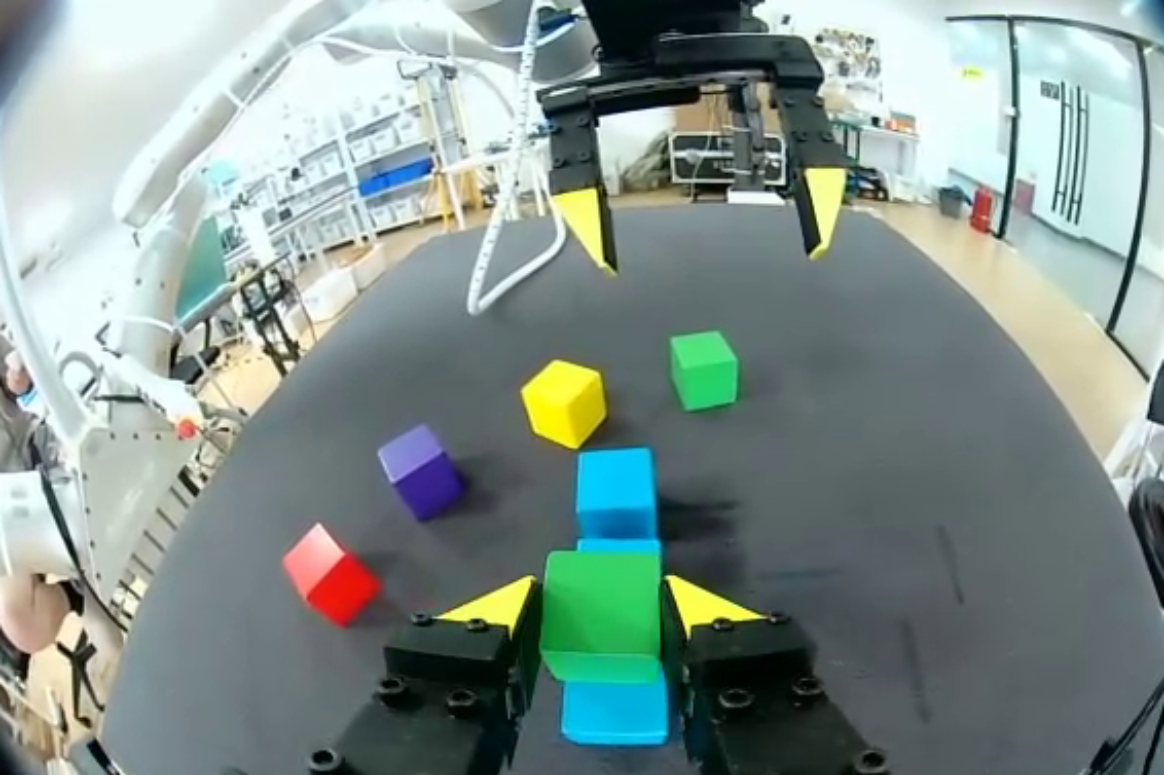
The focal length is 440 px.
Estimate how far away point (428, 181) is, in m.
3.609
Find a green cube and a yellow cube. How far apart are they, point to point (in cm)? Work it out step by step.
Green cube: at (599, 595), depth ≈ 9.8 cm
Yellow cube: at (564, 397), depth ≈ 21.1 cm
Gap across the image ≈ 5.8 cm
Depth gap = 21.1 − 9.8 = 11.3 cm
Straight-line distance = √(gap across the image² + depth gap²) = √(5.8² + 11.3²) = 12.7 cm
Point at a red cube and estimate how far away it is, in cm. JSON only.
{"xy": [330, 578], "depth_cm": 14.6}
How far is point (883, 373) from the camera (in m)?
0.242
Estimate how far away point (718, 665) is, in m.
0.065
